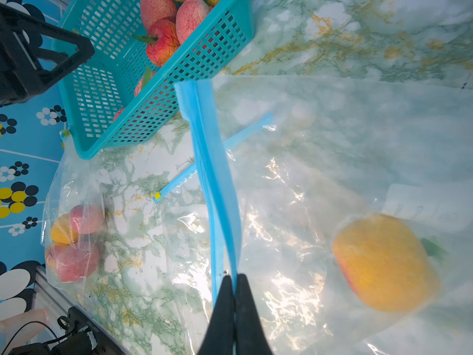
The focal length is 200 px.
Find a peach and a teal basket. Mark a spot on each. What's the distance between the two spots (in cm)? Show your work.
Peach: at (86, 215), depth: about 38.0 cm
Teal basket: at (98, 89), depth: about 39.1 cm
Gap in the image plane: about 23.0 cm
Depth gap = 39.1 - 38.0 = 1.1 cm
Distance = sqrt(gap in the image plane^2 + depth gap^2) = sqrt(23.0^2 + 1.1^2) = 23.0 cm
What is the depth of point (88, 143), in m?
0.320
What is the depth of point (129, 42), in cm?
42.1
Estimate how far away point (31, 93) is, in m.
0.182
